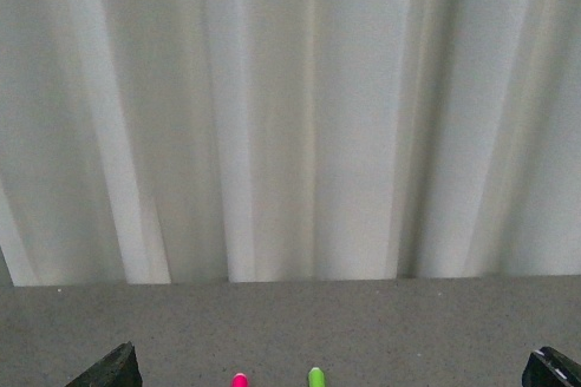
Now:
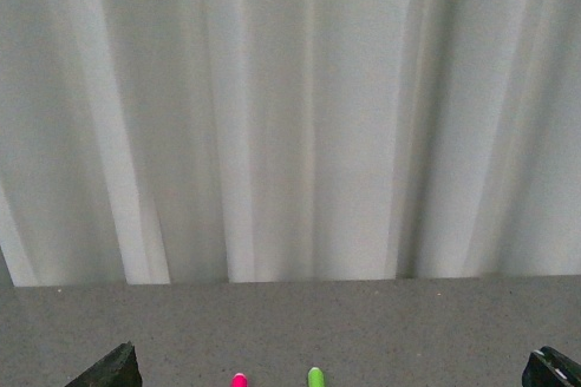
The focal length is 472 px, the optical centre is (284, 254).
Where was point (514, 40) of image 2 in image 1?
[515, 40]
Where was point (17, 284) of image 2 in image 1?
[16, 284]
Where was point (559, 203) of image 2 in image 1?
[559, 203]
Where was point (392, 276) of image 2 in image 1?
[393, 276]
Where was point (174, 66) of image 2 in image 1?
[174, 66]
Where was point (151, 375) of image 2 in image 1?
[151, 375]
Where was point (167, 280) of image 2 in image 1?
[167, 279]
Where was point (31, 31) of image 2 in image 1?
[31, 30]
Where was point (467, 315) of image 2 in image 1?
[467, 315]
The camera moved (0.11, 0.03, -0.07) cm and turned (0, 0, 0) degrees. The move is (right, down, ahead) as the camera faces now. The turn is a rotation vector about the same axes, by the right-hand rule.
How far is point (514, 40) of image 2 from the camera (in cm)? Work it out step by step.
In image 1: (515, 40)
Lens distortion: small
Without the rotation = (515, 40) rotated by (0, 0, 0) degrees = (515, 40)
Disparity in x = 515 - 514 = 1 px, too small to triangulate
Estimated depth ≈ 50.1 cm
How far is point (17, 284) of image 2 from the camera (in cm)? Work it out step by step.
In image 1: (16, 284)
Lens distortion: small
Without the rotation = (16, 284) rotated by (0, 0, 0) degrees = (16, 284)
Disparity in x = 16 - 17 = -1 px, too small to triangulate
Estimated depth ≈ 67.2 cm
